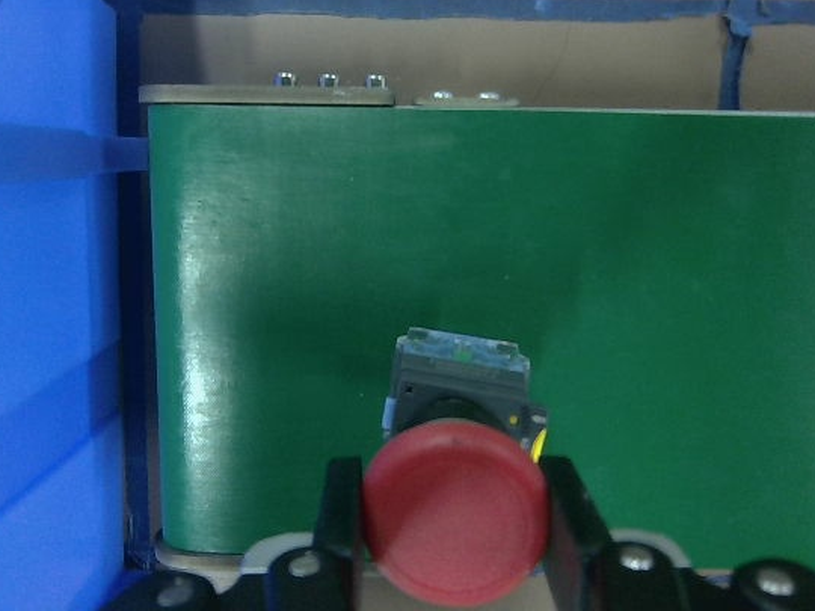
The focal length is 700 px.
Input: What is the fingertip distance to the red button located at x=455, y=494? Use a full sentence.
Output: Measured at the fingertips, my distance to the red button located at x=455, y=494 is 2.2cm.
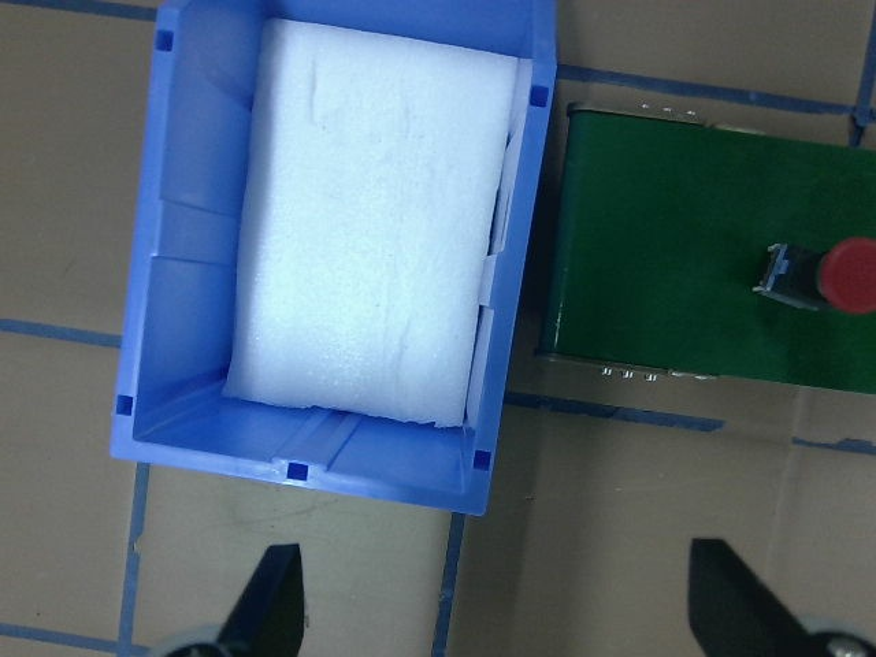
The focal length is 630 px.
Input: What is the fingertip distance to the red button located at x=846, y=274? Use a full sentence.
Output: Measured at the fingertips, my distance to the red button located at x=846, y=274 is 26.2cm.
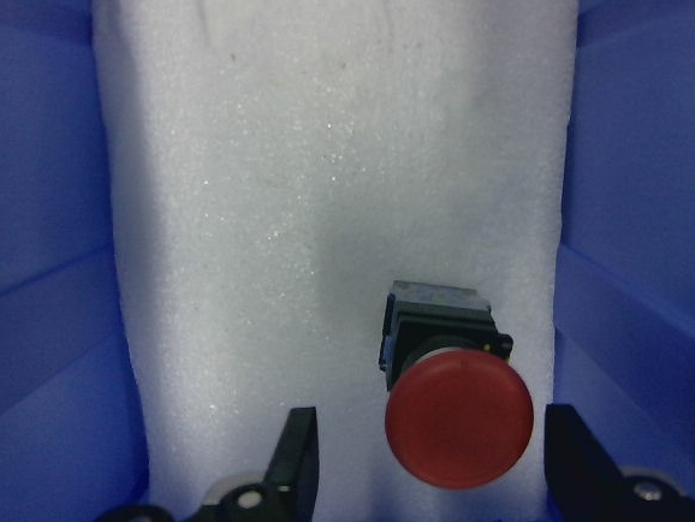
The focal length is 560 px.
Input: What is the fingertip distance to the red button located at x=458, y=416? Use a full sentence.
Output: Measured at the fingertips, my distance to the red button located at x=458, y=416 is 2.6cm.
